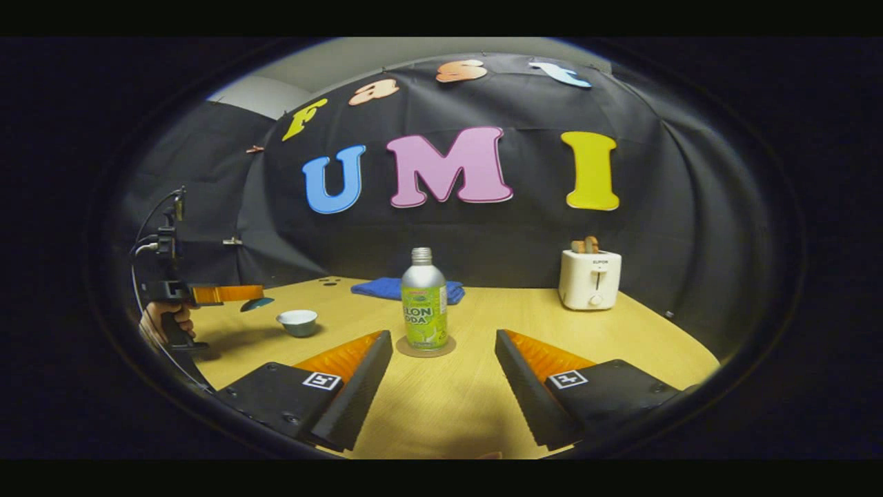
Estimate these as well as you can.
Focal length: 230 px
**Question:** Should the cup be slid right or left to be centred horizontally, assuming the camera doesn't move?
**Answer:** Right.

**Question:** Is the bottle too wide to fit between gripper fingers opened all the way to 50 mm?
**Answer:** Yes.

